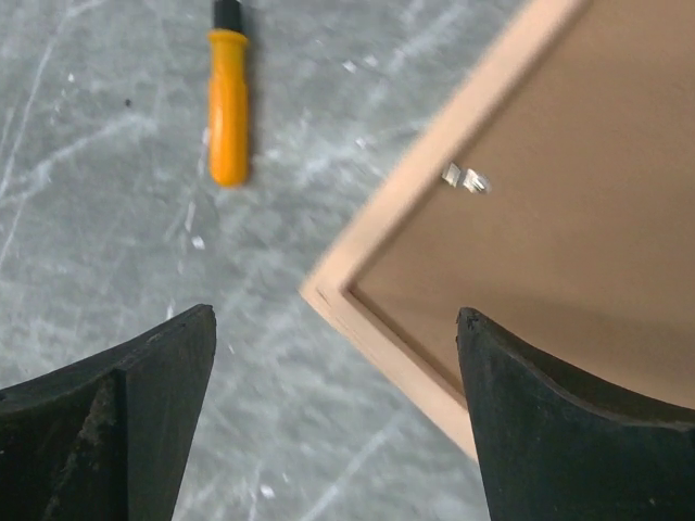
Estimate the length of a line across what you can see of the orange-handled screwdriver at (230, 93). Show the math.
Actual size ≈ 1.7 cm
Edges: (209, 93), (246, 93)
Size in pixels = 246 - 209 = 37 px
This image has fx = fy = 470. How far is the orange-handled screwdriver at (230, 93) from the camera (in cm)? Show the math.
Depth = focal length · actual size / size in pixels = 470 · 1.7 / 37 = 21.6 cm
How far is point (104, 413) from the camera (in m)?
0.083
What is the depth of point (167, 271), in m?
0.266
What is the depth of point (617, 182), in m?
0.179
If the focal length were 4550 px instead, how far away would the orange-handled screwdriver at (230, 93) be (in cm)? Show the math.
Depth = focal length · actual size / size in pixels = 4550 · 1.7 / 37 = 209.1 cm
